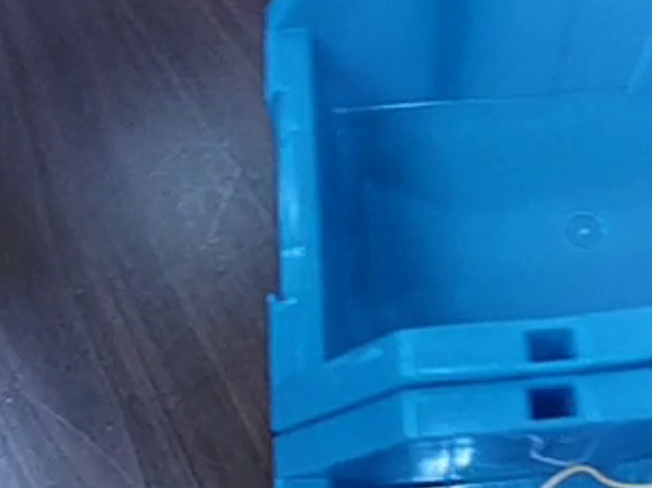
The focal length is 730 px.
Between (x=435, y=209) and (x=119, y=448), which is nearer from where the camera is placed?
(x=119, y=448)

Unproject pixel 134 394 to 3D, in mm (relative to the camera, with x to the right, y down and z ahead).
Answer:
(-72, 57, 265)

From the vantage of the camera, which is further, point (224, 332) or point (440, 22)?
point (224, 332)

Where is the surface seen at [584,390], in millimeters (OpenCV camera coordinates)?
(54, 30, 145)

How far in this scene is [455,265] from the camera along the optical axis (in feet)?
0.888

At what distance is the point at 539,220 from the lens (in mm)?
275

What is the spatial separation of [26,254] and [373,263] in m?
0.145

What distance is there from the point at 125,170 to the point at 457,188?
0.138 meters

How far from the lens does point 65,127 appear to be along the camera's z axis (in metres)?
0.315

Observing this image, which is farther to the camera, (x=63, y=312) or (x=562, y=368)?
(x=63, y=312)

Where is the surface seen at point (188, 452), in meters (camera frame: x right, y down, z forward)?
(-0.050, 0.076, 0.255)

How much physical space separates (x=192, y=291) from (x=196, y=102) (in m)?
0.088

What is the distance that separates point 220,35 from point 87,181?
3.62 inches

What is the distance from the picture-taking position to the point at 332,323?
22.2 cm

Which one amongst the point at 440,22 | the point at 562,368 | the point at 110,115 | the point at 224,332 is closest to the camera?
the point at 562,368

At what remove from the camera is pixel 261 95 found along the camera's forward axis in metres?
0.312

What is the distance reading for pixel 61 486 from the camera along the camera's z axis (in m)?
0.253

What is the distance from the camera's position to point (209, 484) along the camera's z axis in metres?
0.250

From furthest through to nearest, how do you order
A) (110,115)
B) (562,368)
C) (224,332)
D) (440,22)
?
(110,115) → (224,332) → (440,22) → (562,368)

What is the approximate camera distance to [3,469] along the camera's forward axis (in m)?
0.256

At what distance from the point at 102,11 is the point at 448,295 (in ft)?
0.721

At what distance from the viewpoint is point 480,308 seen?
0.263 metres

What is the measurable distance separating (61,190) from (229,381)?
11.5cm
